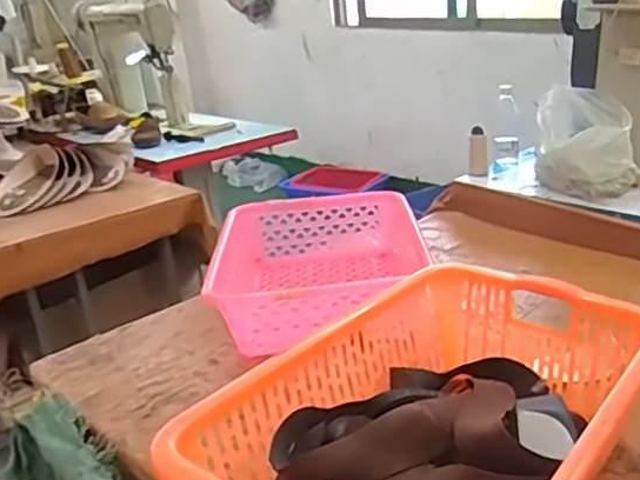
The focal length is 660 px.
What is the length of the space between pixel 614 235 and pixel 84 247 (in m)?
1.160

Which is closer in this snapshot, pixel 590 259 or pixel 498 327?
pixel 498 327

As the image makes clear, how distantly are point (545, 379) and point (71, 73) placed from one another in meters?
2.010

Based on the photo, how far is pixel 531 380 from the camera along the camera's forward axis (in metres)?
0.785

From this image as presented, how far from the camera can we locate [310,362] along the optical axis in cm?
71.7

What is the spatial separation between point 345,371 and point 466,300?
190 mm

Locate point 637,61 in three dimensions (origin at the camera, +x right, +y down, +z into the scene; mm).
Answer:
(688, -390, 1330)

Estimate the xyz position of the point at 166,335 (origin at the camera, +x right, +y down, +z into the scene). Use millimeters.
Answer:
(-223, 148, 1096)

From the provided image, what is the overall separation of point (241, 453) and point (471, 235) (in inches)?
35.33

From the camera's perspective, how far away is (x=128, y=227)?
5.547ft

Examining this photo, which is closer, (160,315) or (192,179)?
(160,315)

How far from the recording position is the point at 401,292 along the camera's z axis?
2.591 ft

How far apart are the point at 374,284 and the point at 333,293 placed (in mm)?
59

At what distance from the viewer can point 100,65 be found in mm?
2573

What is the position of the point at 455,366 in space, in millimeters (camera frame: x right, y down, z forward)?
(181, 168, 856)

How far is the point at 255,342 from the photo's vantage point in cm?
100.2

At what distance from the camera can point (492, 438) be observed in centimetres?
55.5

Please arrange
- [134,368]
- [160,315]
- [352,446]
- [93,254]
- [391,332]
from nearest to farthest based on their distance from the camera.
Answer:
[352,446] < [391,332] < [134,368] < [160,315] < [93,254]

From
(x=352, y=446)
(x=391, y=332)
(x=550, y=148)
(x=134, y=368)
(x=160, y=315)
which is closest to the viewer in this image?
(x=352, y=446)

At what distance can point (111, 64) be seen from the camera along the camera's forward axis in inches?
98.18

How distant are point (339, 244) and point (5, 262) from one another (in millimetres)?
711

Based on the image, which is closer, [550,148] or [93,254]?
[550,148]

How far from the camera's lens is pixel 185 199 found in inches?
70.26
